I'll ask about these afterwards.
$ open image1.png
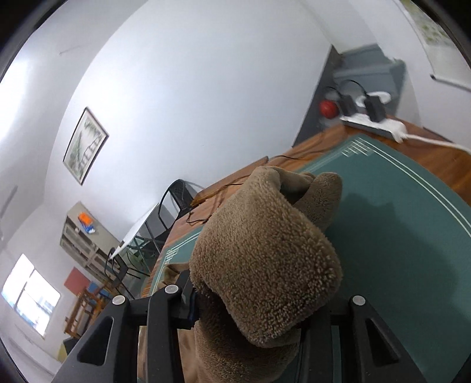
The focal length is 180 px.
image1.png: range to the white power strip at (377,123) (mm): 315
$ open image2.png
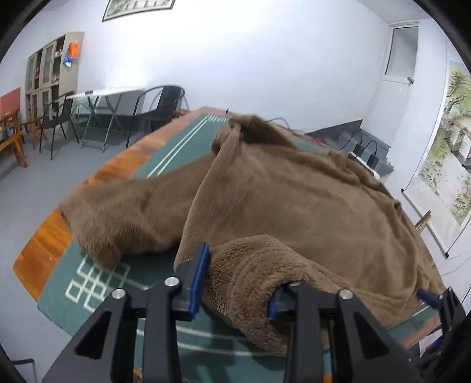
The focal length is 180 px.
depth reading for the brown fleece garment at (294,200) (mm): 283
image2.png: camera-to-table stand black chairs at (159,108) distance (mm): 1846
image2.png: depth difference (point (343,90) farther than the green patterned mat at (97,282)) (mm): 1496
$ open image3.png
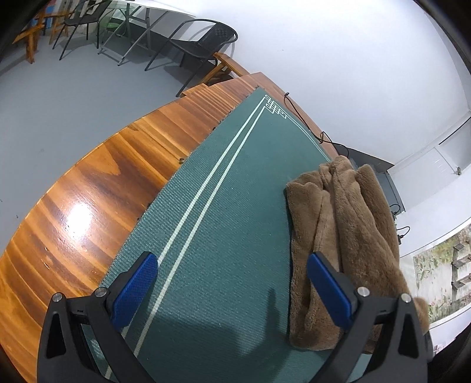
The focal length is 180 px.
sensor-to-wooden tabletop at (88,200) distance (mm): 101
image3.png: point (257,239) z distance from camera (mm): 174
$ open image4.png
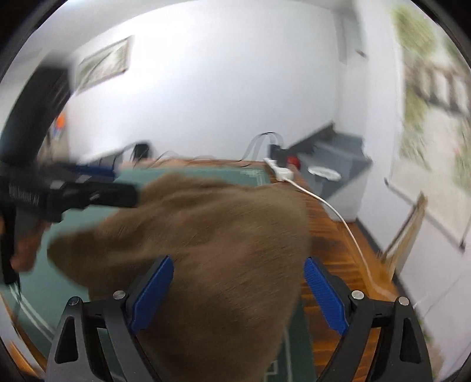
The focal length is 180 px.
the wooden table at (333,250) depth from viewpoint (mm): 285
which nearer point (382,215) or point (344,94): point (382,215)
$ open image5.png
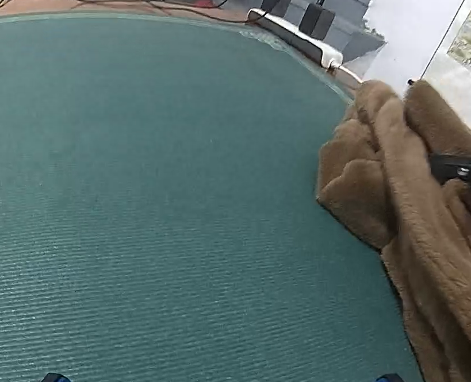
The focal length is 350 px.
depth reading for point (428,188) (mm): 186
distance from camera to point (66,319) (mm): 143
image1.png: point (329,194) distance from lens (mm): 145
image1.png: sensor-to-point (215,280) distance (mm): 73
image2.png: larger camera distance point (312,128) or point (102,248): point (312,128)
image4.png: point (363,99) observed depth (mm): 1123
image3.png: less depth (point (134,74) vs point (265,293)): point (265,293)
